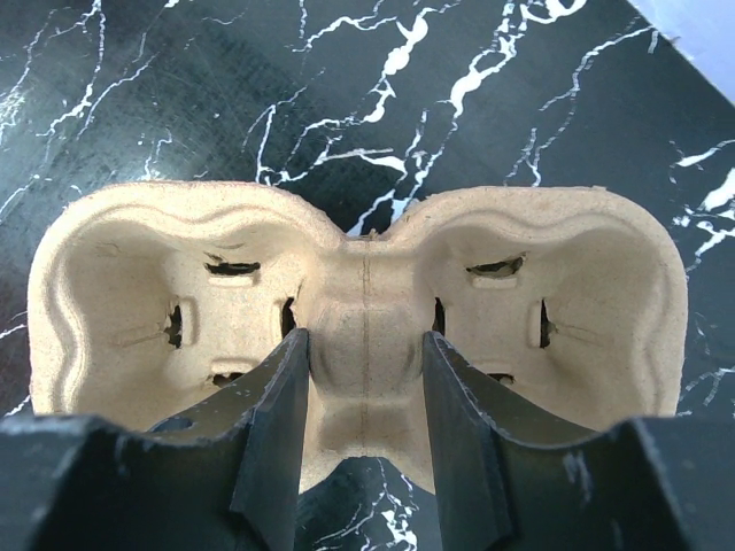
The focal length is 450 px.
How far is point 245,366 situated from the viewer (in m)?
0.18

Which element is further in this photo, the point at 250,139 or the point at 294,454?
the point at 250,139

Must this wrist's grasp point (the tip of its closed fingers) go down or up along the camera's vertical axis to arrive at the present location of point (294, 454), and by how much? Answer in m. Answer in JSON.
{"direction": "down", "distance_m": 0.022}

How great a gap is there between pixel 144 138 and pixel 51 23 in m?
0.06

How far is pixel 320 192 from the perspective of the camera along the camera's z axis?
0.21 meters

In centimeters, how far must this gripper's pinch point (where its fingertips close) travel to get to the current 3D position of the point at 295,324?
4.3

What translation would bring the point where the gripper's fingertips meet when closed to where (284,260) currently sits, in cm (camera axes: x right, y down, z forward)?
(-3.2, -2.7, 2.5)

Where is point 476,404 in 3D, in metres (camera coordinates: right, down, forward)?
(0.020, 0.023, 0.085)

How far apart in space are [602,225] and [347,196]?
0.373 feet

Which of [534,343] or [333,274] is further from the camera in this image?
[534,343]

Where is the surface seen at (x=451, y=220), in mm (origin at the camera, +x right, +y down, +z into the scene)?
(25, -18, 139)

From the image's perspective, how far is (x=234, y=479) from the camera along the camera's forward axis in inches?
2.43

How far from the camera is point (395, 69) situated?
0.681ft

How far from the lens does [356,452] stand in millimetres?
147

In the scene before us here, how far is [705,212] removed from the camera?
223 millimetres

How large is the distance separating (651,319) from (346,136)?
0.15 meters

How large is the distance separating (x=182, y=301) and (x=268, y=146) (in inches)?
3.23

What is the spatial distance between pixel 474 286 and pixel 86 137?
0.19 meters

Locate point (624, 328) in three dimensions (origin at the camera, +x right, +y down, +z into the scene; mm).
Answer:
(86, 17, 152)

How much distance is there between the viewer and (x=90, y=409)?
0.15m

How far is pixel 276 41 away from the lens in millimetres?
204

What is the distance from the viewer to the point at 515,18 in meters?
0.21

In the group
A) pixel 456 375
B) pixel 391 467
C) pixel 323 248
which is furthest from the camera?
pixel 391 467

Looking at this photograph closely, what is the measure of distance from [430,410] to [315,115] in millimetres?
149

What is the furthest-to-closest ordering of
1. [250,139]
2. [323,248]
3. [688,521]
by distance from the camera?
[250,139] → [323,248] → [688,521]

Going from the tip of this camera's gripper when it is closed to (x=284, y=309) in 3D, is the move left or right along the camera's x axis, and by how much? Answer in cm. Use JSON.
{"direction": "left", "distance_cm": 3.4}

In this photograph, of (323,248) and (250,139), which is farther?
(250,139)
